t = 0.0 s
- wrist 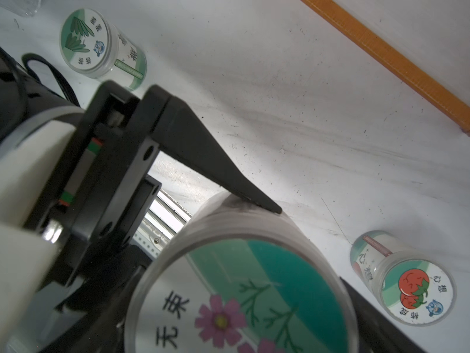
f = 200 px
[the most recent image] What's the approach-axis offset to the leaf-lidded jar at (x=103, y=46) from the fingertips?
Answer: approximately 25.3 centimeters
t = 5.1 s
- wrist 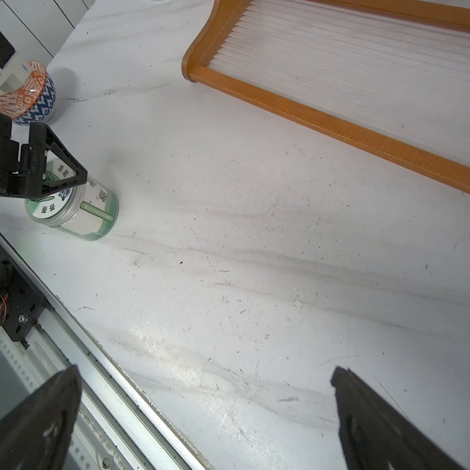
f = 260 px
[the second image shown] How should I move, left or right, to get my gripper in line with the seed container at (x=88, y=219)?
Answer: left
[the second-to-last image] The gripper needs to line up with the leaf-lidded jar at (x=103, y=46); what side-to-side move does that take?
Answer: 18.4 centimeters left
